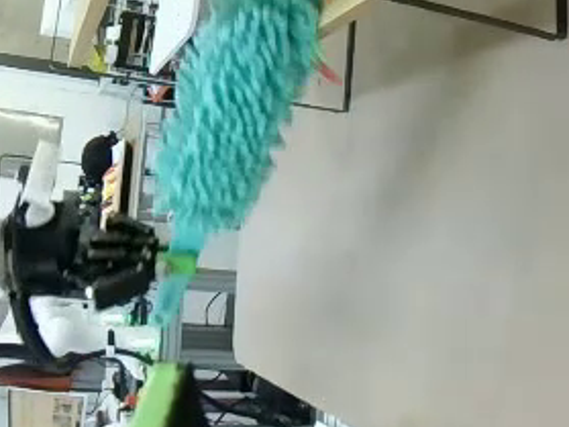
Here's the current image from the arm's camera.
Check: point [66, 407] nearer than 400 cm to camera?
Yes.
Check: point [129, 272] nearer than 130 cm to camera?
Yes.
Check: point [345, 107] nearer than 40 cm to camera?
No.
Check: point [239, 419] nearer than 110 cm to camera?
No.
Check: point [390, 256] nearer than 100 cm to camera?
Yes.
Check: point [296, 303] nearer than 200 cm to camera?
Yes.
